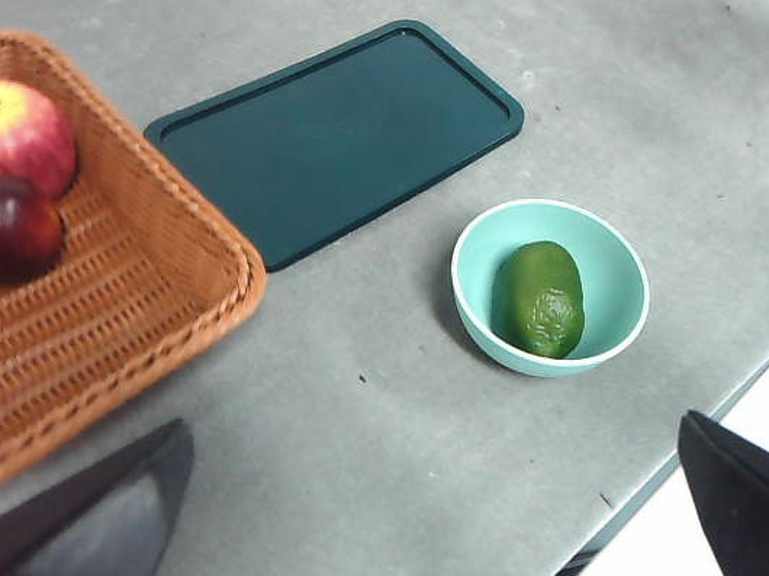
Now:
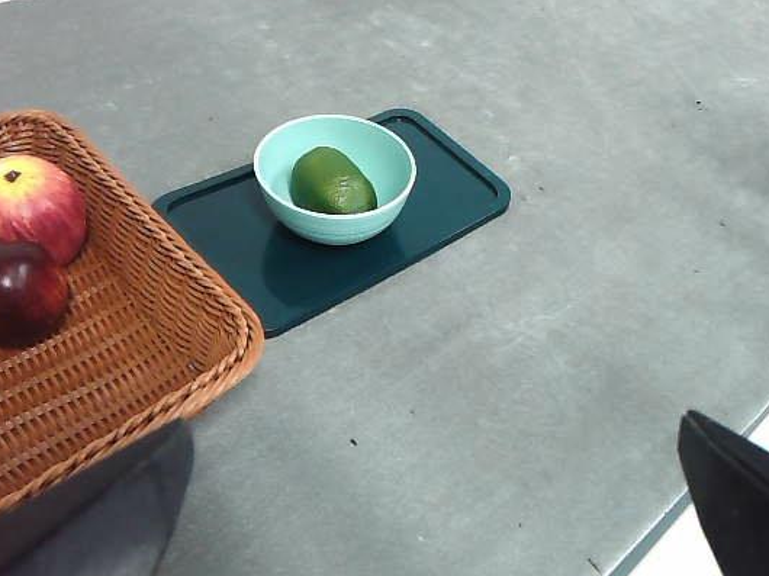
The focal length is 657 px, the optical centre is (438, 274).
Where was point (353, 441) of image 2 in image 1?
[362, 378]
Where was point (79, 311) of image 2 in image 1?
[74, 245]
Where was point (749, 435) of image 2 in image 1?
[768, 368]
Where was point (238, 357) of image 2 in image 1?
[240, 296]
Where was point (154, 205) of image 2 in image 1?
[145, 132]
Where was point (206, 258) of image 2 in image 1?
[202, 190]
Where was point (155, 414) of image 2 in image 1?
[157, 355]
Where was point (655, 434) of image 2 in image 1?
[671, 368]
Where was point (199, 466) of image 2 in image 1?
[206, 405]
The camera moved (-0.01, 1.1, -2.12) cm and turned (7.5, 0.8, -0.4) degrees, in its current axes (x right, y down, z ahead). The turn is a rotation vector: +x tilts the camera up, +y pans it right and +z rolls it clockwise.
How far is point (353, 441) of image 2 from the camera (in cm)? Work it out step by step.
In image 1: (362, 378)
Lens distortion: small
With the camera's turn undone = (362, 378) rotated by (-7.5, -0.8, 0.4) degrees = (349, 468)
Shift in y = 468 - 441 = 27 px
Pixels from centre = 468 - 274 = 194 px
Depth = (focal length * move down - pixels from centre * move ahead) / shift = (657 * 1.1 - 194 * (-2.12)) / 27 = (722.7 - (-411.28)) / 27 = 1133.98 / 27 = 42.0 cm
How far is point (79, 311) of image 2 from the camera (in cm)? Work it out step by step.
In image 1: (74, 245)
Lens distortion: small
With the camera's turn undone = (74, 245) rotated by (-7.5, -0.8, 0.4) degrees = (61, 329)
Shift in x = 61 - 79 = -18 px
Pixels from centre = 61 - 438 = -377 px
Depth = (focal length * move right - pixels from centre * move ahead) / shift = (657 * (-0.01) - (-377) * (-2.12)) / (-18) = (-6.57 - 799.24) / (-18) = -805.81 / (-18) = 44.8 cm
